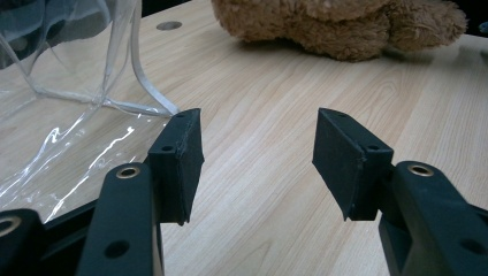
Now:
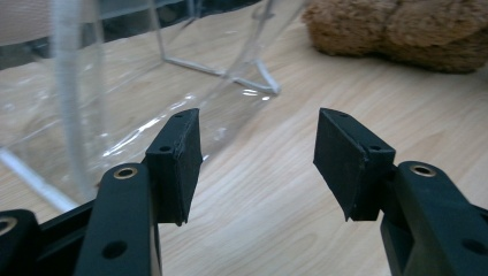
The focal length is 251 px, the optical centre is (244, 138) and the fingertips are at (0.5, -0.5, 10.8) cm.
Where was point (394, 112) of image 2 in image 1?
[305, 115]
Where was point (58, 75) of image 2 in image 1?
out of view
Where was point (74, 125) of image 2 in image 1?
out of view
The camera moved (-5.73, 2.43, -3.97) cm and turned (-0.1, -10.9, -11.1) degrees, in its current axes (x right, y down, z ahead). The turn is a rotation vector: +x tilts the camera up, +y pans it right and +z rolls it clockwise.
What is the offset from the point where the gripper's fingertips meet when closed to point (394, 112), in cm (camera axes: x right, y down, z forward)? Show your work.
Match in image 1: (305, 115)
Lens distortion: small
With the camera's turn undone = (305, 115) rotated by (0.1, 10.9, 11.1) degrees = (362, 131)
Shift in x = 362 - 394 = -32 px
Pixels from centre = 362 - 244 = 118 px
Depth = (focal length * move right - pixels from centre * move ahead) / shift = (251 * (-5.73) - 118 * (-3.97)) / (-32) = (-1438.23 - (-468.46)) / (-32) = -969.77 / (-32) = 30.3 cm
Right of the camera: about 18.3 cm
Down from the camera: about -3.2 cm
From the fingertips = (right, down, depth) - fingertips = (18.3, -3.2, 30.3) - (0.5, -0.5, 10.8) = (17.8, -2.7, 19.5) cm
Between the fingers? no
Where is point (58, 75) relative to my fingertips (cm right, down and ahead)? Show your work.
Match in image 1: out of view, so can't triangulate
Depth by eye: about 12.0 cm
Right of the camera = (x - centre x) * depth / focal length = (58 - 244) * 12.0 / 251 = -8.9 cm
Down from the camera = (y - centre y) * depth / focal length = (75 - 138) * 12.0 / 251 = -3.0 cm
From the fingertips = (right, down, depth) - fingertips = (-8.9, -3.0, 12.0) - (0.5, -0.5, 10.8) = (-9.4, -2.5, 1.2) cm
Between the fingers? no
